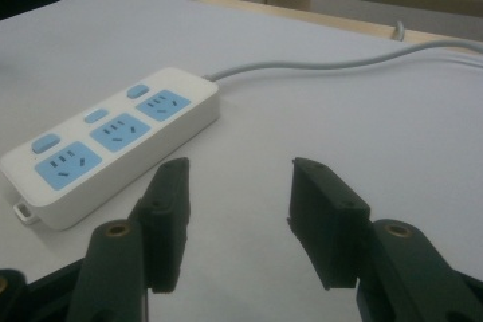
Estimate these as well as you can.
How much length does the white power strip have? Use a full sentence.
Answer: The estimated length of the white power strip is 158 millimetres.
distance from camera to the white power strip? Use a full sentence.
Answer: From where the picture was taken, the white power strip is about 189 millimetres away.
